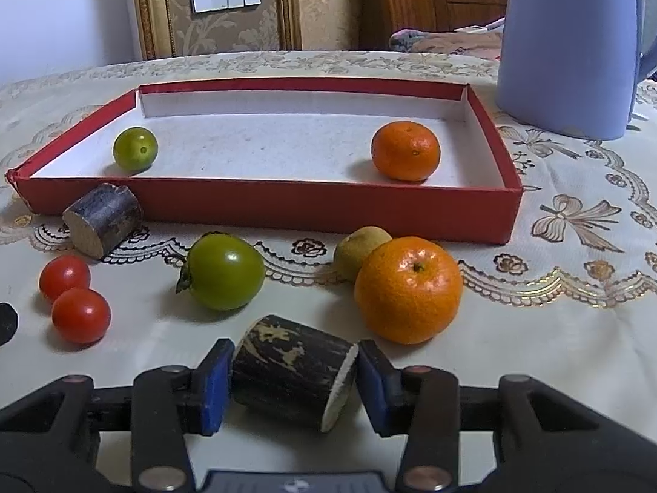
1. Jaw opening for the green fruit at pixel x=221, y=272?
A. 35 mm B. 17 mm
A. 35 mm
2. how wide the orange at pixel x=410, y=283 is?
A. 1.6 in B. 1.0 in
A. 1.6 in
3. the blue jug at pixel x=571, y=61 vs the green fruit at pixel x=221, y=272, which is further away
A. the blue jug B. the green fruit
A. the blue jug
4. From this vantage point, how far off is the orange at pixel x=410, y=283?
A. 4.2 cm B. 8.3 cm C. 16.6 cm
C. 16.6 cm
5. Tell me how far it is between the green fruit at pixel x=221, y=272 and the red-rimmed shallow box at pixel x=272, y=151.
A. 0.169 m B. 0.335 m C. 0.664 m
A. 0.169 m
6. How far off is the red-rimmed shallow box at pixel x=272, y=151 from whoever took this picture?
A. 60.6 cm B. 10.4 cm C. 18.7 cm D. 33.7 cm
D. 33.7 cm
